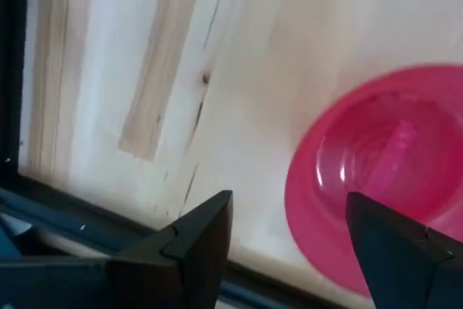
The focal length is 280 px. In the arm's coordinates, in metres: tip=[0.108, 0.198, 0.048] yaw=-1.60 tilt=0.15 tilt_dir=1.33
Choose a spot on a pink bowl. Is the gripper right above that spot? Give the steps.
Pink bowl: at (424, 141)
Spot straight below the gripper: (301, 153)
Offset right in the picture ~ 0.072 m
Offset up in the picture ~ 0.010 m
Picture right, in the arm's axes = (cos(yaw), sin(yaw)) = (cos(-1.60), sin(-1.60)) = (-0.029, -1.000)
Picture up, in the arm's axes = (-sin(yaw), cos(yaw)) = (1.000, -0.029)
Move = offset right * picture right + offset up * picture up = 0.072 * (-0.029, -1.000) + 0.010 * (1.000, -0.029) = (0.008, -0.072) m
Target = tip + move = (0.108, 0.198) + (0.008, -0.072) = (0.116, 0.126) m
Distance to move = sqrt(0.008**2 + (-0.072)**2) = 0.072 m
Lined up (within 0.02 m)? 0.072 >= 0.02, so no
